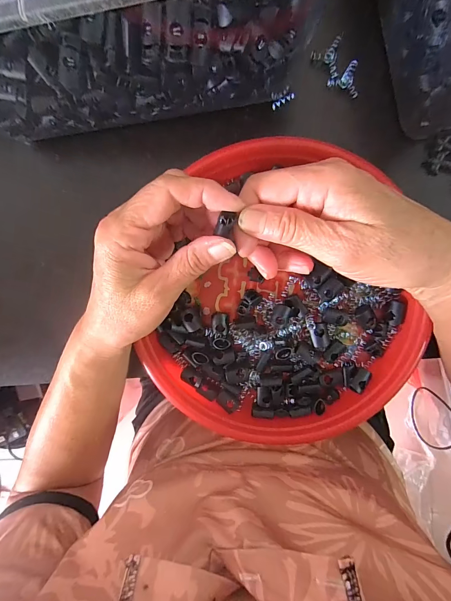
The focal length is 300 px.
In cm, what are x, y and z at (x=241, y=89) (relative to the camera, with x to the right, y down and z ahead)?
(1.2, -15.6, 22.3)

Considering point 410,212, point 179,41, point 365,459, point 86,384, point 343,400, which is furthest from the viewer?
point 365,459

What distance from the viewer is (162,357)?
267 millimetres

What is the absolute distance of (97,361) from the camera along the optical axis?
21.8 centimetres

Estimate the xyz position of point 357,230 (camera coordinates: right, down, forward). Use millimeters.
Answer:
(65, -35, 149)

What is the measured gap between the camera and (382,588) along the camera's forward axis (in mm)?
180

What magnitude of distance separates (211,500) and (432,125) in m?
0.329

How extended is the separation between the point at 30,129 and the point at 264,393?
0.298 meters

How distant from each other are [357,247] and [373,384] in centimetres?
14.6

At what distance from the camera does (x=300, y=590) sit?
0.153 metres

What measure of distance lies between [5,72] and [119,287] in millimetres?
183

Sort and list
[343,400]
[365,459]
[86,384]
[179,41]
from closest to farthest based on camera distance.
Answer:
[179,41] → [86,384] → [343,400] → [365,459]

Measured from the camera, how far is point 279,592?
0.513 ft

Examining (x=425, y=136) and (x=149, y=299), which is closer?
(x=149, y=299)

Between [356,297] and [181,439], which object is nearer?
[356,297]

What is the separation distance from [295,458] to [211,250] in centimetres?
20.8

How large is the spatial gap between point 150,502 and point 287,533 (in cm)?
10.5

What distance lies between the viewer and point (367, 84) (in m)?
0.262

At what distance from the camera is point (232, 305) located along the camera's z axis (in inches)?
10.59

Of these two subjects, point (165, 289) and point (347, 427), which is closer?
point (165, 289)

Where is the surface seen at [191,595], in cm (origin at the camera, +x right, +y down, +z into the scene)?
(-1.8, 16.1, 16.4)

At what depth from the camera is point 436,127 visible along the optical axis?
231 mm

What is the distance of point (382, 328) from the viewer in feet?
0.815
